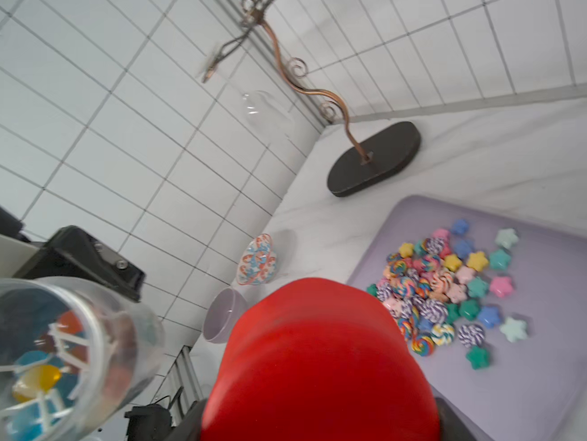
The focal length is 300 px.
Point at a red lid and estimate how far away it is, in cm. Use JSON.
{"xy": [322, 423], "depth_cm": 7.0}
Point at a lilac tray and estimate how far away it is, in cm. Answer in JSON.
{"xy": [575, 276], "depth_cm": 30.5}
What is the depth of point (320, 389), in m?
0.07
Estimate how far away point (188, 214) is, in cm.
75.9
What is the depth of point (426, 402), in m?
0.08
